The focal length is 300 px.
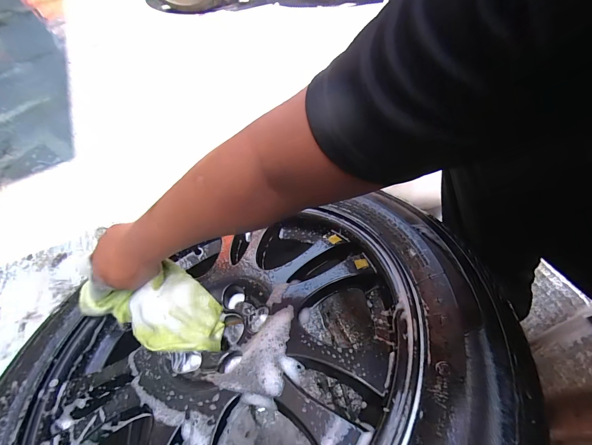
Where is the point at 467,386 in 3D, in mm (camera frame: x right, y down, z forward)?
(138, 132, 238)

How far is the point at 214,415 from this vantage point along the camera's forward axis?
0.301 meters

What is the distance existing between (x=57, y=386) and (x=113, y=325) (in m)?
0.109

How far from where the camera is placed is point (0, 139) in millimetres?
1129

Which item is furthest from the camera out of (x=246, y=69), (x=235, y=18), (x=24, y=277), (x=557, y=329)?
(x=246, y=69)

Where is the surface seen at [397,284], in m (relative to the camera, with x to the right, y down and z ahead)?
(0.119, 0.072, 0.348)

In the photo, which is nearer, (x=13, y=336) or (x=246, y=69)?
(x=13, y=336)

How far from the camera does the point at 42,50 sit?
1562 millimetres

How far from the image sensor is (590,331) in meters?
0.624

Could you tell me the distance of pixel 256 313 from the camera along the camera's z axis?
0.410 metres

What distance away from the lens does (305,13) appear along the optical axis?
160.5cm

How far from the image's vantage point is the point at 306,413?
0.279 m

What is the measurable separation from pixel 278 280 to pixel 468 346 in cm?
24.0

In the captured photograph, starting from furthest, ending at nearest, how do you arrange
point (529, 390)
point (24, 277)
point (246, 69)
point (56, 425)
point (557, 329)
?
point (246, 69), point (24, 277), point (557, 329), point (56, 425), point (529, 390)

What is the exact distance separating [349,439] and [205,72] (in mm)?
2072

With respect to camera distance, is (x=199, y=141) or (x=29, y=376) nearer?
(x=29, y=376)

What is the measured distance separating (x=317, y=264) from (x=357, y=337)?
30.2 centimetres

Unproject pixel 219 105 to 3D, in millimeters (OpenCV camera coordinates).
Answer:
(-516, -786, 1990)

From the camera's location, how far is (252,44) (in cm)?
175.4

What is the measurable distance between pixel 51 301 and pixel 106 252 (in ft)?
1.628

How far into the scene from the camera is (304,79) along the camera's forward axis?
1899 millimetres

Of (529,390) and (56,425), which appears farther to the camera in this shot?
(56,425)

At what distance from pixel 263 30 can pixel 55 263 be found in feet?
5.122
